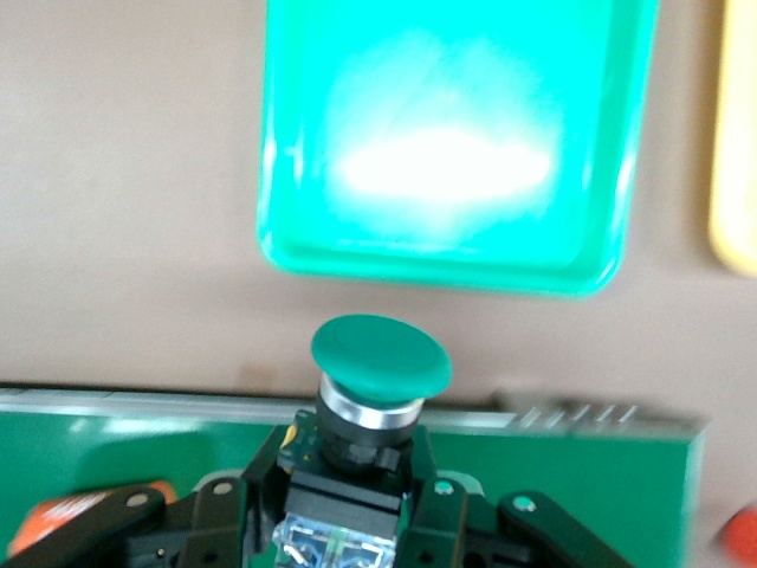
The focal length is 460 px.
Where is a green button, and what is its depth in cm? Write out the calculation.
Pixel: (380, 357)
Opposite edges: (316, 359), (448, 359)
Span in pixels = 448 − 316 = 132 px
True span ≈ 4.0 cm
Distance from the camera = focal length × true span / span in pixels = 460 × 4.0 / 132 = 13.9 cm
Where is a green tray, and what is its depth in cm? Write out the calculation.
Pixel: (451, 141)
Opposite edges: (264, 131), (635, 148)
Span in pixels = √((635 − 264)² + (148 − 131)²) = 371 px
True span ≈ 24.8 cm
Distance from the camera = focal length × true span / span in pixels = 460 × 24.8 / 371 = 30.7 cm
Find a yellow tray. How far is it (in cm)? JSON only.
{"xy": [735, 170], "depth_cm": 29.1}
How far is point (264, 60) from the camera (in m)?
0.309
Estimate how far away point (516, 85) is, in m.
0.318
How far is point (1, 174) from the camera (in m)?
0.360
